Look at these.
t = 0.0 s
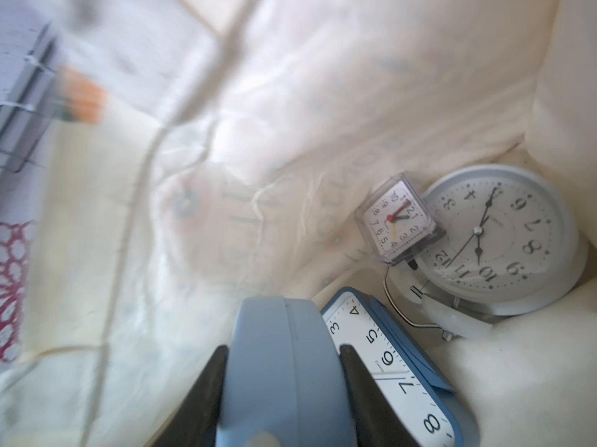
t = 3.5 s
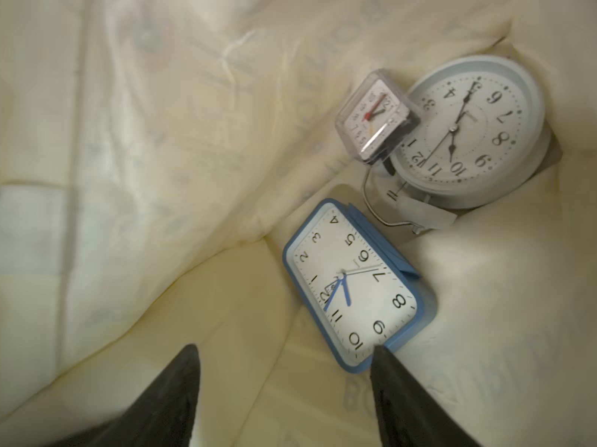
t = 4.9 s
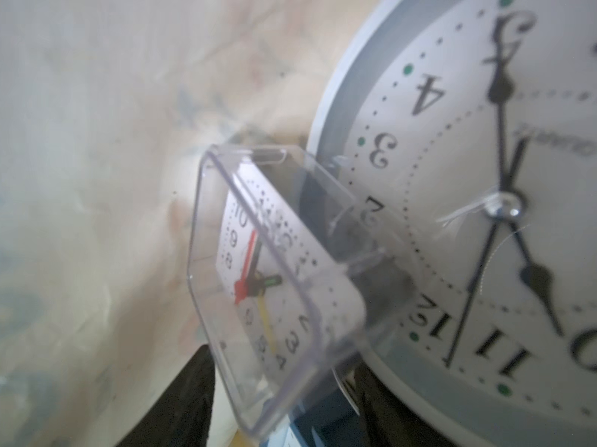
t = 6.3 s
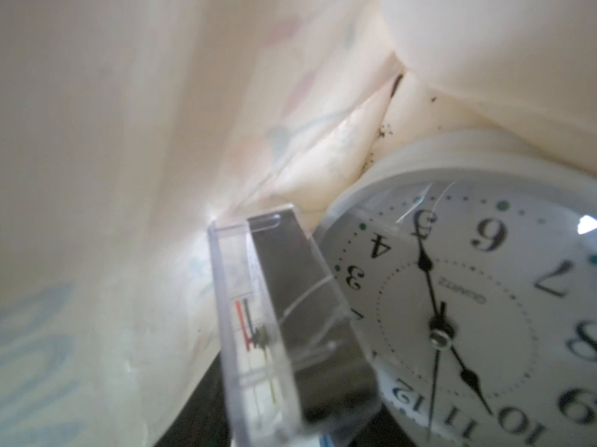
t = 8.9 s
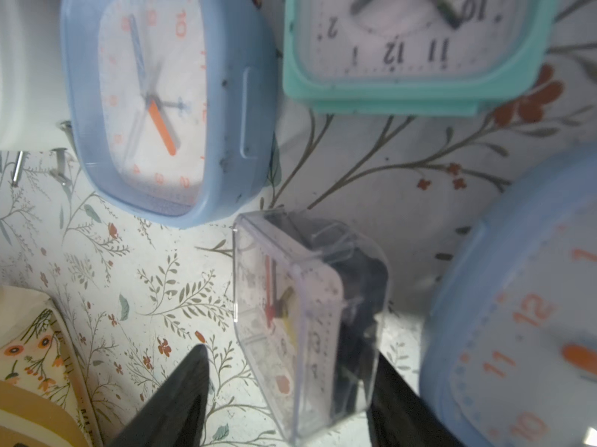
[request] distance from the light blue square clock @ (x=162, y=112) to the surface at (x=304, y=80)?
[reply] 0.065 m.
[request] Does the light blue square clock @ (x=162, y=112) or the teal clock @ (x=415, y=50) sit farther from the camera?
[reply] The light blue square clock.
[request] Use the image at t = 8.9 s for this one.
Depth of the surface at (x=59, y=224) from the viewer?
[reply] 0.221 m.
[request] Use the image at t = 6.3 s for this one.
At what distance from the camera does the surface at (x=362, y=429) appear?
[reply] 0.061 m.
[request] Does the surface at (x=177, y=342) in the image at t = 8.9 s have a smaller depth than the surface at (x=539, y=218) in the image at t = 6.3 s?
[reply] No.
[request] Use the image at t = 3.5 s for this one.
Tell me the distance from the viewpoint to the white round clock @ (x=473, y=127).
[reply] 0.207 m.
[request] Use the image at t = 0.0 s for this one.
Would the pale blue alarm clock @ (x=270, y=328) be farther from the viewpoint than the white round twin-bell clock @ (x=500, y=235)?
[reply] No.
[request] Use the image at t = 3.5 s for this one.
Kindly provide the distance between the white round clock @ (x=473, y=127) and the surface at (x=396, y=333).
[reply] 0.168 m.
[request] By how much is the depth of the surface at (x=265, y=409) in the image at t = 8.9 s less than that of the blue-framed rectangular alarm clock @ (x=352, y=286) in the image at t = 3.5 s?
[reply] 0.089 m.
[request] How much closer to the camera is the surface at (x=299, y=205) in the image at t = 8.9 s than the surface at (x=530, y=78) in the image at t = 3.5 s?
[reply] 0.070 m.
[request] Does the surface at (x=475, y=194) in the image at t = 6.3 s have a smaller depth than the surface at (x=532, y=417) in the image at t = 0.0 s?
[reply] Yes.
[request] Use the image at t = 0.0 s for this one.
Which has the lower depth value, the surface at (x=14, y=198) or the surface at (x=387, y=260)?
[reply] The surface at (x=387, y=260).
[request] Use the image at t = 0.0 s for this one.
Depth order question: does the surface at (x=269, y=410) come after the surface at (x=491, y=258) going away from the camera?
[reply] No.
